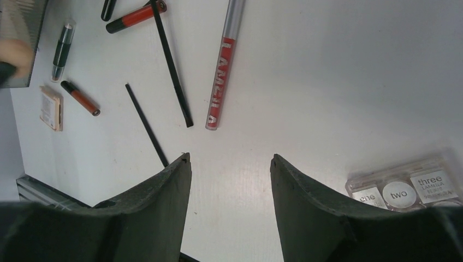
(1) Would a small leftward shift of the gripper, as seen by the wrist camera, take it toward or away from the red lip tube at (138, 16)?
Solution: toward
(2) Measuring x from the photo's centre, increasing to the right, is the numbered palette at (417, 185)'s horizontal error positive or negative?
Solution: positive
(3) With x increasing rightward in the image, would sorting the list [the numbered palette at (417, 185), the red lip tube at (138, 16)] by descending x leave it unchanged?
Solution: yes
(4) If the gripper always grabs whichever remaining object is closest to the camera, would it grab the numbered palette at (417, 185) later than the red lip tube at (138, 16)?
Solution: no
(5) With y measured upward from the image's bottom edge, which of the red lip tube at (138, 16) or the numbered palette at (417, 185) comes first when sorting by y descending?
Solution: the red lip tube
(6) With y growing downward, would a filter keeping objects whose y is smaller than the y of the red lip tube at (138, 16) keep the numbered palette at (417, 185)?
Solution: no
